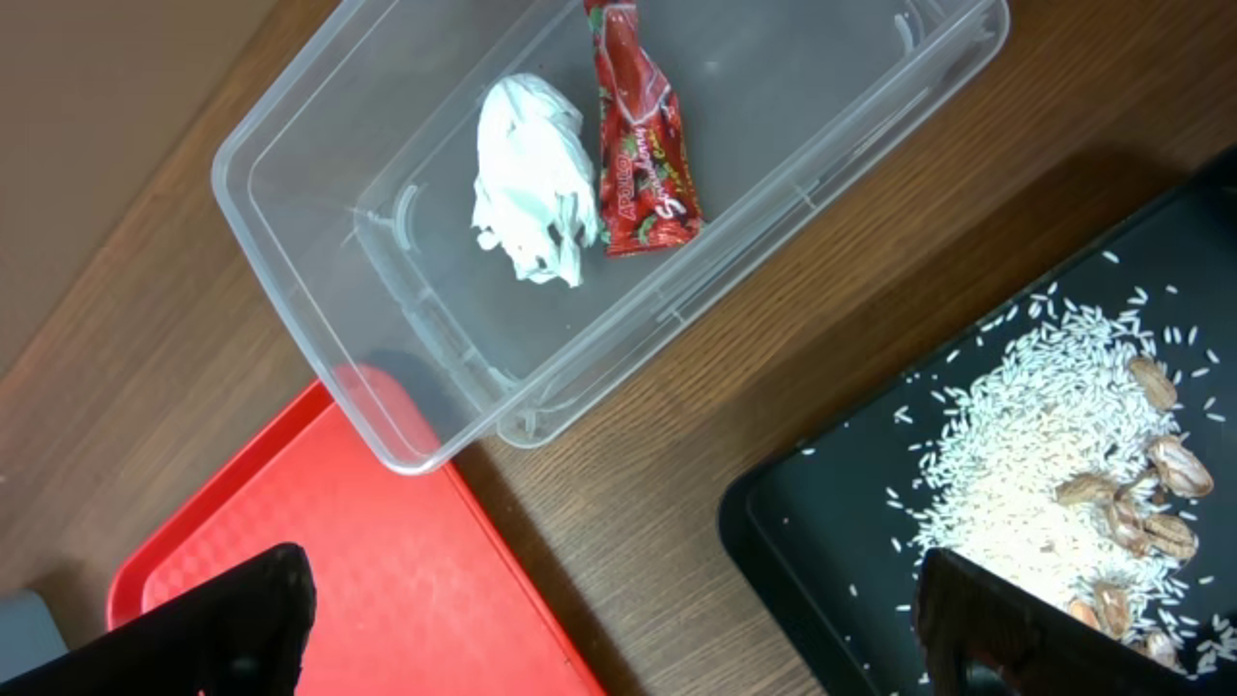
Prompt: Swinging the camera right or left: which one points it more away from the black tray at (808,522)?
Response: left

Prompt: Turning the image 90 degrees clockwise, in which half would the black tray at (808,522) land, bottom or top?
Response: bottom

